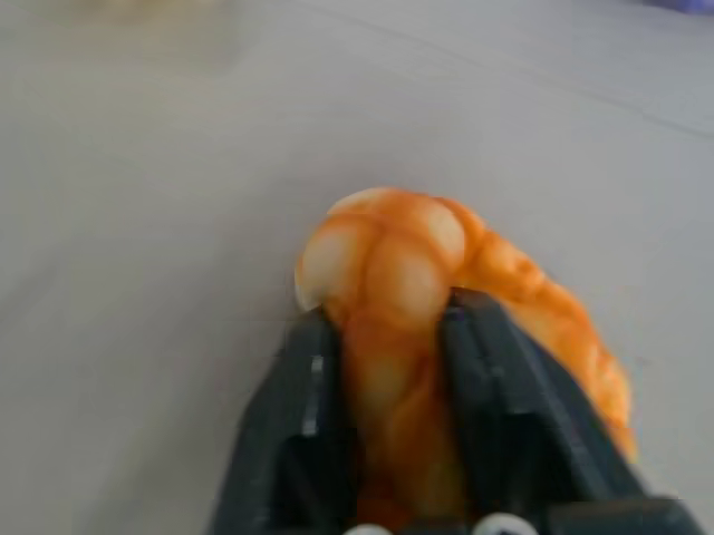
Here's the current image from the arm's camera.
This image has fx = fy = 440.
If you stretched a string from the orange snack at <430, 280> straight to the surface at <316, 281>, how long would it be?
About 2.3cm
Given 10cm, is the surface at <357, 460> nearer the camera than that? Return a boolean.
True
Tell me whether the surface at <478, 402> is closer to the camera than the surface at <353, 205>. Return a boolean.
True
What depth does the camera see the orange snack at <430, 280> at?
About 8.1cm
